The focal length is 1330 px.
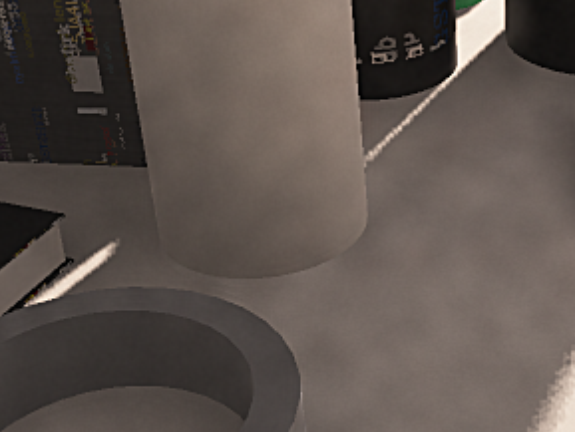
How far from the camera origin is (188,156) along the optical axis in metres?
0.378

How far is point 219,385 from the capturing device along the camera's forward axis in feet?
1.116

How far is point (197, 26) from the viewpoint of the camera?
0.355 metres

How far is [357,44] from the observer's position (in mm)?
481

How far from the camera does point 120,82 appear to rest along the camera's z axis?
0.447 m
